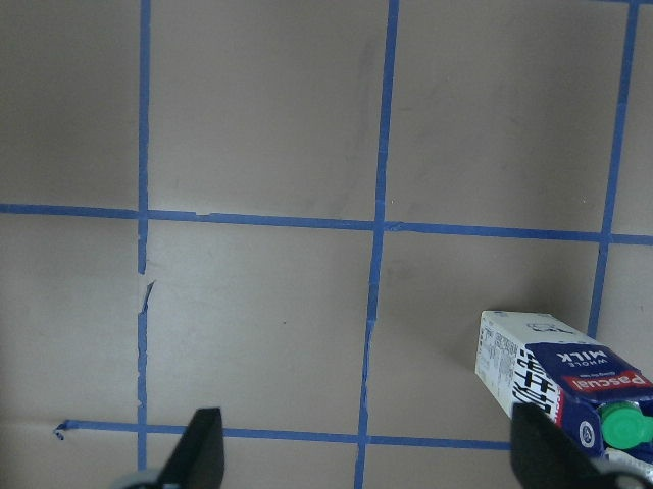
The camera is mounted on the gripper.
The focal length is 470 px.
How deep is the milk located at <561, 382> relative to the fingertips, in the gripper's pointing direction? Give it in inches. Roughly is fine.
7

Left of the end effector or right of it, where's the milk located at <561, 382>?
right

